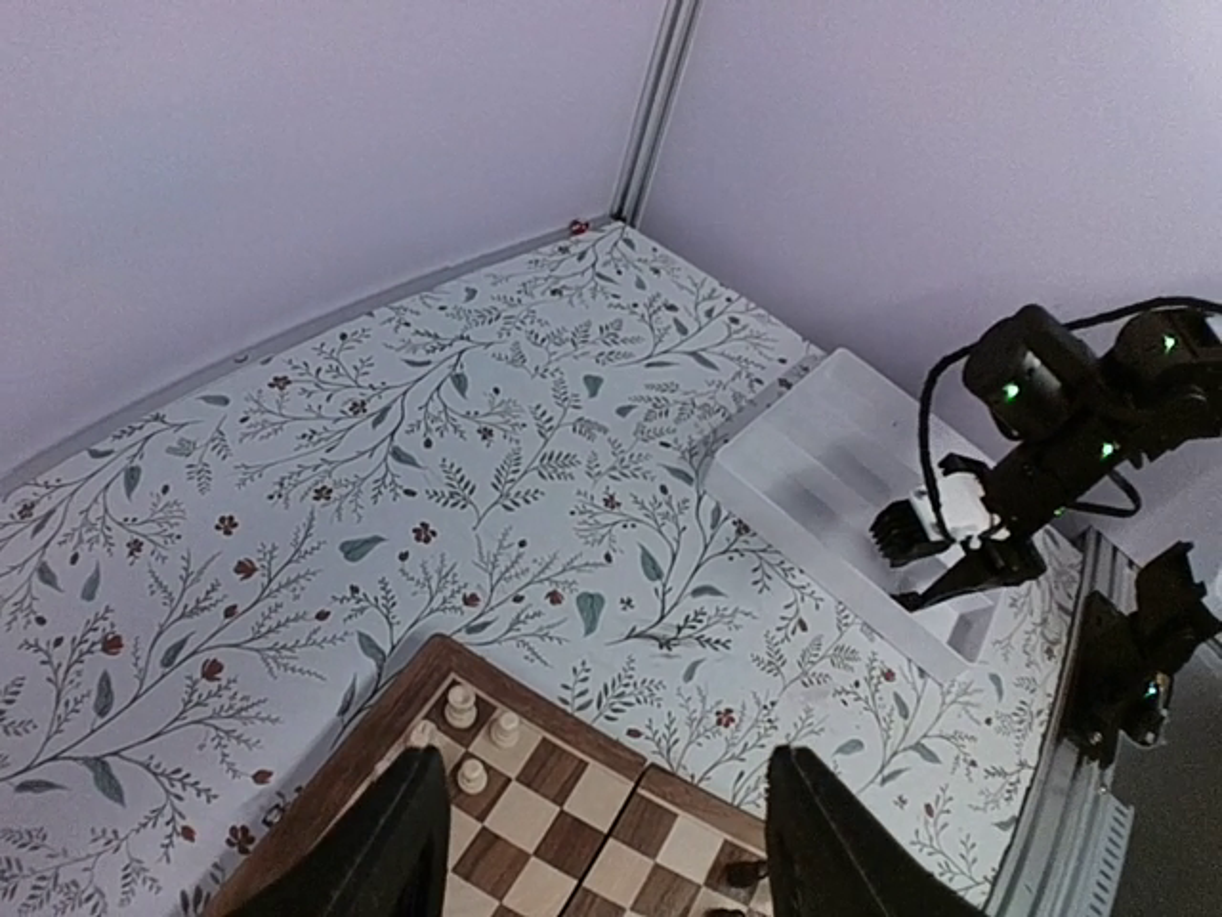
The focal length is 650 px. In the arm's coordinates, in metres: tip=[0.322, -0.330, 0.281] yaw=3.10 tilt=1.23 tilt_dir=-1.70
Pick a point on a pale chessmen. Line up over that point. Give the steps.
Pale chessmen: pixel (461, 698)
Where the gripper would land: (487, 897)
Offset right in the picture ≈ -0.023 m
Offset up in the picture ≈ 0.099 m
Picture right, in the arm's axes = (cos(yaw), sin(yaw)) = (cos(3.10), sin(3.10)) = (-0.999, 0.042)
Picture up, in the arm's axes = (-sin(yaw), cos(yaw)) = (-0.042, -0.999)
Move = offset right × picture right + offset up × picture up = -0.023 × (-0.999, 0.042) + 0.099 × (-0.042, -0.999) = (0.019, -0.100) m
Target = tip + move = (0.322, -0.330) + (0.019, -0.100) = (0.341, -0.430) m
Length of the move = √(0.019² + (-0.100)²) = 0.102 m
Already lined up (within 0.02 m)? 0.102 ≥ 0.02, so no
